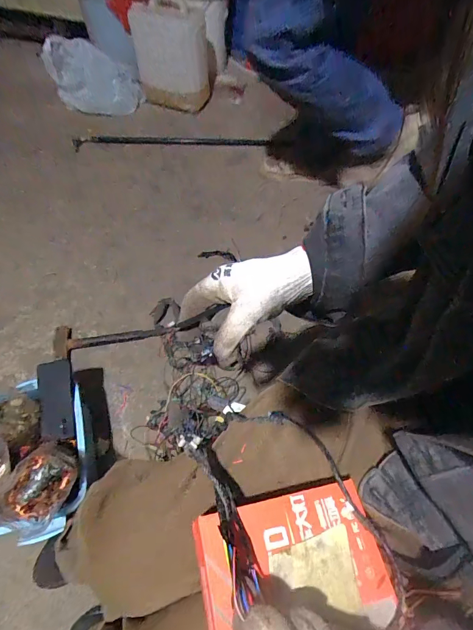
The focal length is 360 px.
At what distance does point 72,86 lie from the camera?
3.791 feet

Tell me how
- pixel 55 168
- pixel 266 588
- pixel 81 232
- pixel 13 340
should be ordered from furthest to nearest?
pixel 55 168
pixel 81 232
pixel 13 340
pixel 266 588

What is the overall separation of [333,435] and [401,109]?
0.909m

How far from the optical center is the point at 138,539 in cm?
35.0

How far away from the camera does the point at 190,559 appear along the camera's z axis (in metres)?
0.342

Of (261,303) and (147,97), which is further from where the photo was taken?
(147,97)

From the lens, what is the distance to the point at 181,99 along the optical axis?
4.493 feet

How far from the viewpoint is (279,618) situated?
0.231 m

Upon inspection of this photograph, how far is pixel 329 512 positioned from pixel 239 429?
0.125 metres

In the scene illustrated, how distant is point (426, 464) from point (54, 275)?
3.313ft

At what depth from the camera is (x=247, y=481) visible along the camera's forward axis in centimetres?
37.3

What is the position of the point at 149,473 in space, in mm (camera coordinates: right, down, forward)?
(-103, 187, 422)

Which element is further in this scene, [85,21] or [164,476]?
[85,21]

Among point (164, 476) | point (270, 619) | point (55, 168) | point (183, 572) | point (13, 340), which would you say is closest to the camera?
point (270, 619)

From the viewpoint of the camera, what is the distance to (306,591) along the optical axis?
28.7cm

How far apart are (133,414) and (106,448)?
93 mm

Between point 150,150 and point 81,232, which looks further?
point 150,150

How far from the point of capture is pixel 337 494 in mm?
334

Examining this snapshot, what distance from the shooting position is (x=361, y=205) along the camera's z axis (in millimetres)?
348

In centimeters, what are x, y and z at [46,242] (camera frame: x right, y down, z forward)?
(-56.4, -21.6, 105.9)

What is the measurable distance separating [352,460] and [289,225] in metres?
1.095

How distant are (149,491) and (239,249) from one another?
3.536ft

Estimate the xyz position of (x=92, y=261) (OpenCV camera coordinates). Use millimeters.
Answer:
(-421, -158, 1041)
